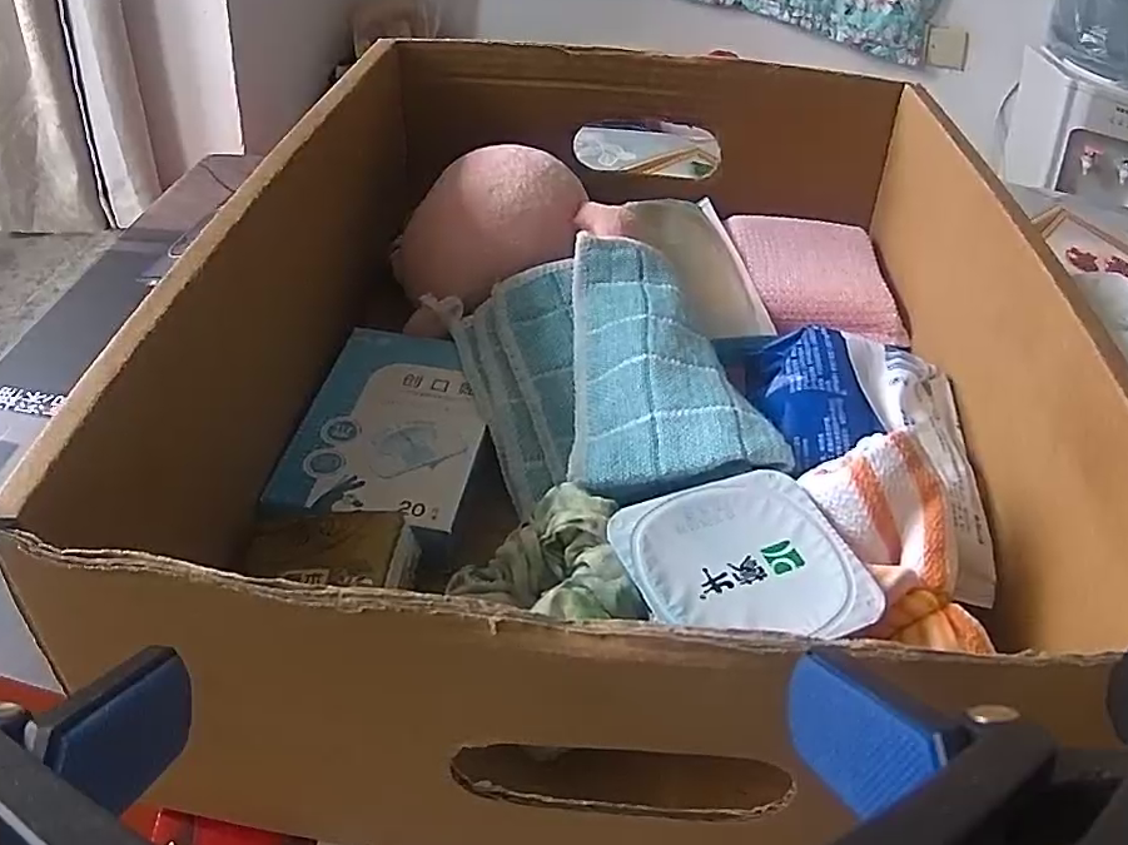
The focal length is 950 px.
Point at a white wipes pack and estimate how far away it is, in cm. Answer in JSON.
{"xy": [746, 567], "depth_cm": 24.3}
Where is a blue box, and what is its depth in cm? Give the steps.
Location: (377, 436)
Edge pixels: (305, 416), (483, 446)
Size in pixels = √((483 − 305)² + (446 − 416)²) = 181 px
Actual size ≈ 7.2 cm
Distance from the camera = focal length × actual size / size in pixels = 950 × 7.2 / 181 = 37.8 cm
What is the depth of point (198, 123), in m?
1.56
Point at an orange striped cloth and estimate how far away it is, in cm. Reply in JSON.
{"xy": [895, 496], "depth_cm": 24.8}
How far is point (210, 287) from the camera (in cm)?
30.1
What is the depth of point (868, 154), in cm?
46.5
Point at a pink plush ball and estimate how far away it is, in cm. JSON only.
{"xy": [495, 208], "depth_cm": 40.3}
